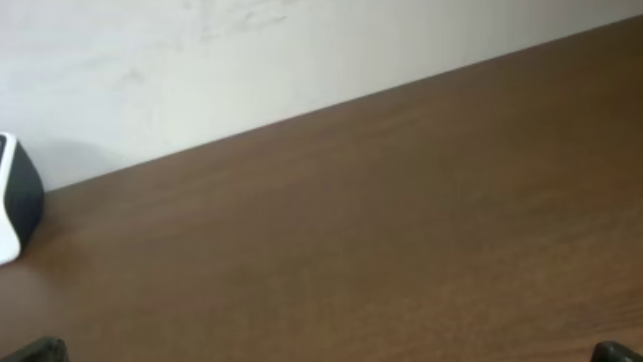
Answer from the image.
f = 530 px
Depth ordering question: pixel (452, 180) in front of pixel (539, 264) relative to the camera? Write 1 for yes and 0 for no.
=> 0
What's the distance between pixel (447, 44) and pixel (116, 235)? Reply in plain English.
=> ~41.6 cm
Please compute the straight-line distance between pixel (283, 331) and pixel (452, 180). Reply in plain English.
=> That's roughly 19.1 cm.
How far away from the viewer does pixel (447, 44) sit? Reply in plain English.
=> The depth is 61.5 cm.
How far is pixel (539, 264) to pixel (268, 132)? Reply in plain English.
=> Around 35.5 cm.
